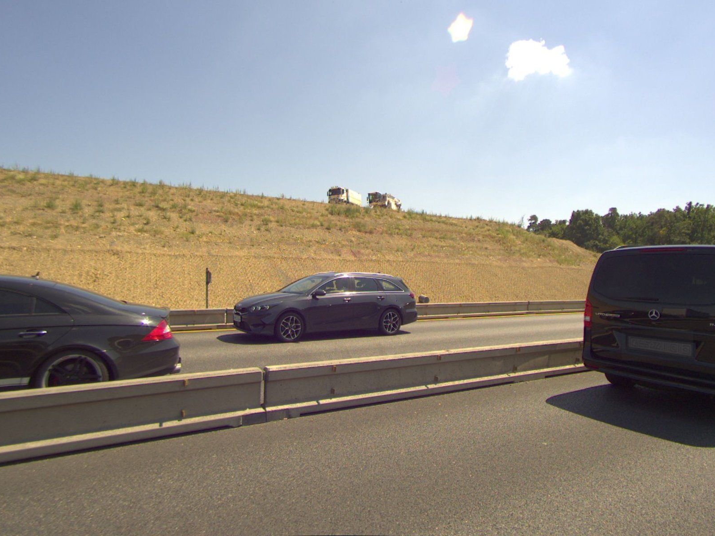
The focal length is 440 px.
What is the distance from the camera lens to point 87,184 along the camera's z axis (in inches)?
1792

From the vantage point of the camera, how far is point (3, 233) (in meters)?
31.1

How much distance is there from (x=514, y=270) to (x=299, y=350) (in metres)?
53.4

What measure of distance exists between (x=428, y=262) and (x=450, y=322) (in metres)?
37.8

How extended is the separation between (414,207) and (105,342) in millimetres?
69774

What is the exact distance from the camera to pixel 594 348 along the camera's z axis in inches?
185

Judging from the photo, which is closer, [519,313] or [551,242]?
[519,313]

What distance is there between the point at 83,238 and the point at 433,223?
49.3 metres

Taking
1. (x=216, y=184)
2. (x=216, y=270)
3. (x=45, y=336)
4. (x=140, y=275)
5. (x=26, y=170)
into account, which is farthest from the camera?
(x=216, y=184)

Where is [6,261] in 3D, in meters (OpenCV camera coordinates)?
(-23.48, -0.38, 28.69)

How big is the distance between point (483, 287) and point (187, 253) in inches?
1224

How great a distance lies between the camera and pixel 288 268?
3974 centimetres

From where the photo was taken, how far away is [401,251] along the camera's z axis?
5080 centimetres

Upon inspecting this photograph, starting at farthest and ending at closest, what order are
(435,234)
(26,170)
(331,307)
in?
1. (435,234)
2. (26,170)
3. (331,307)

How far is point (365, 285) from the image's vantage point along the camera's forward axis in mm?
10536

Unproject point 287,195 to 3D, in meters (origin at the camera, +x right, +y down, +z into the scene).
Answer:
(-9.58, -9.51, 60.00)

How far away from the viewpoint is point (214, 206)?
50.3 metres

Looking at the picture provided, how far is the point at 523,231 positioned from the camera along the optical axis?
80.7m

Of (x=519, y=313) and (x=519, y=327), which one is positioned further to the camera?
(x=519, y=313)

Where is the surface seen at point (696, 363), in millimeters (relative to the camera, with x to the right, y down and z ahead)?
(2934, 794, 3889)

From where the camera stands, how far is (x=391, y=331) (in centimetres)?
1075

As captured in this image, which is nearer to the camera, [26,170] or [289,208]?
[26,170]

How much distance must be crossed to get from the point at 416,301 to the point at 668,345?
709 cm
